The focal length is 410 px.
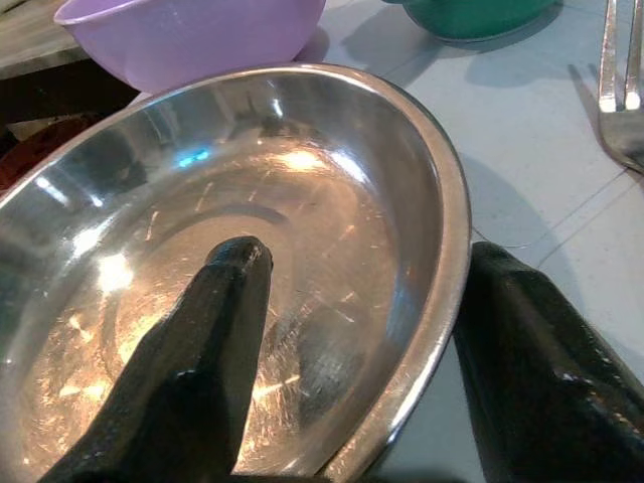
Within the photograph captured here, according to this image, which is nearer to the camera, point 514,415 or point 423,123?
point 514,415

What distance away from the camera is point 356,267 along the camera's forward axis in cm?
13.1

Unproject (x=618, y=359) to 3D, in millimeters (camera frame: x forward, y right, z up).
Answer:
(61, 44, -18)

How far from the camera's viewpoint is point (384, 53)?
205mm

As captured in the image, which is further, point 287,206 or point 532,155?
point 287,206

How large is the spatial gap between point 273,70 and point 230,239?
8.5 cm

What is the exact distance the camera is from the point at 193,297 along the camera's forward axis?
2.86 inches

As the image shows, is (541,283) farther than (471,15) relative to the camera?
No

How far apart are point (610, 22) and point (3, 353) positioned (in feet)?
0.867

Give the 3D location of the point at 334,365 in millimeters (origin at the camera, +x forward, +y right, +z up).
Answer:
(114, 3, -36)

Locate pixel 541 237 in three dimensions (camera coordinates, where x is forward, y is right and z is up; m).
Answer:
(0.113, 0.060, -0.001)

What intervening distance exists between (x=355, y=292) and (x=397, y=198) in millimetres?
33

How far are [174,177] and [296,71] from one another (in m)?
0.075

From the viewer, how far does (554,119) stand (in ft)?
0.464

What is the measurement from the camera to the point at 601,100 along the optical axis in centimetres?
13.9

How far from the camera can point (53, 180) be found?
0.173 metres

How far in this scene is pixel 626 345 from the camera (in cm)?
8.4

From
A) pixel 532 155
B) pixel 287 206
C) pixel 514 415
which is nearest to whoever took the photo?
pixel 514 415

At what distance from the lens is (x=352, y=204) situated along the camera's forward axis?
146 millimetres

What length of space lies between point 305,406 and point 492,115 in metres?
0.119

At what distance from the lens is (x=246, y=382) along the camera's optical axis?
0.081 meters

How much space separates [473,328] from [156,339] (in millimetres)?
60

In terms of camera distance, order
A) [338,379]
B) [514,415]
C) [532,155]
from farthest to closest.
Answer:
[532,155]
[338,379]
[514,415]
